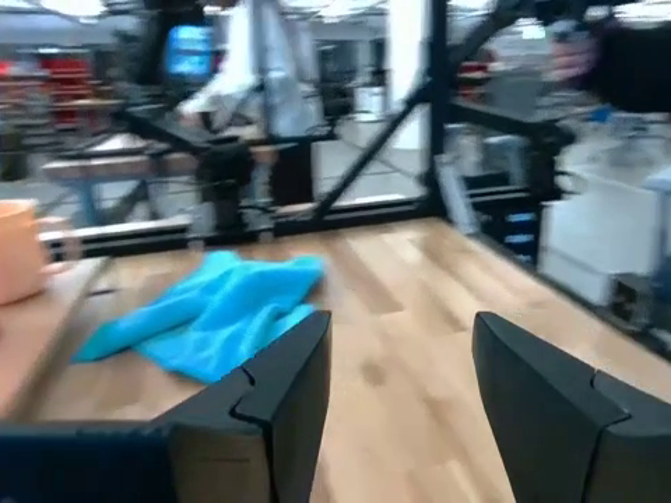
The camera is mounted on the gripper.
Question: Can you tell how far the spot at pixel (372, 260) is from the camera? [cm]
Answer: 65.6

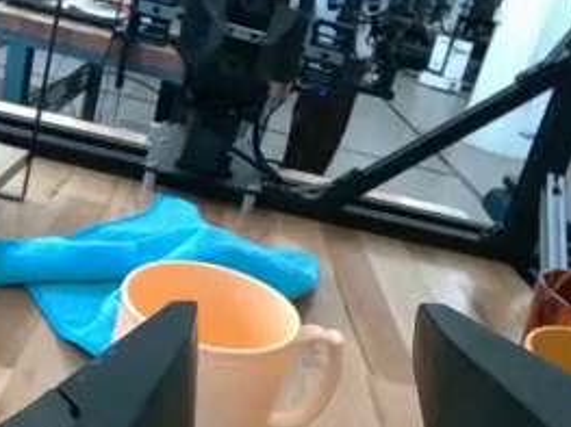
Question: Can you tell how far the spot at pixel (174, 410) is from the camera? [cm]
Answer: 8.9

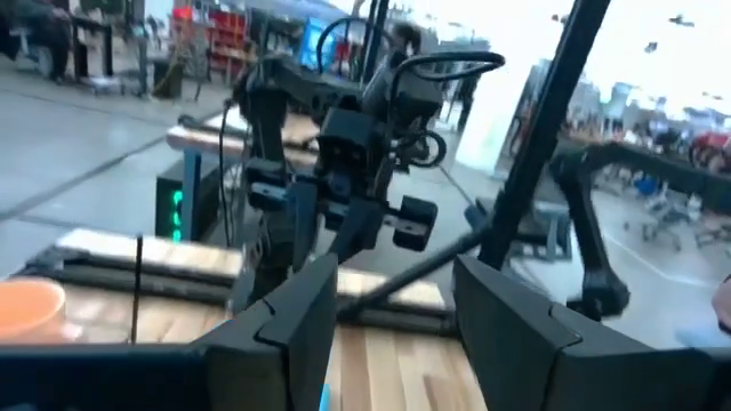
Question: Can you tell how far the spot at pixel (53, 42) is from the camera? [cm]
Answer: 412.6

